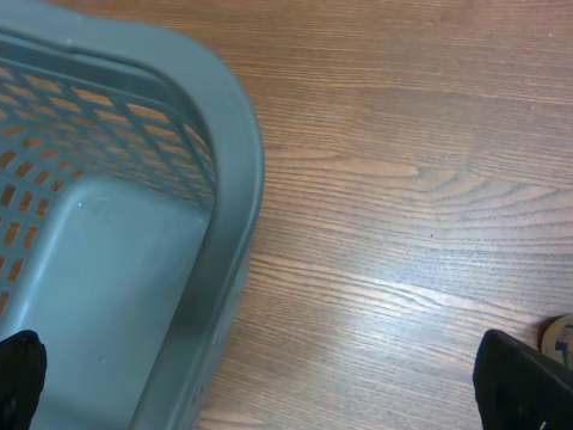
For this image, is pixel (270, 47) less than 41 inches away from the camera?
yes
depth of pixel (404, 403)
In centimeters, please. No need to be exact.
38 centimeters
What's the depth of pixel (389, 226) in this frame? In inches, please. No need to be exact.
16 inches
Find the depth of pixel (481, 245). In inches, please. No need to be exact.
16 inches
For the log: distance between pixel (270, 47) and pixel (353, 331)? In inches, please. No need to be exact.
13 inches
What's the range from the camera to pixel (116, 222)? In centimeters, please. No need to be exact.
42 centimeters
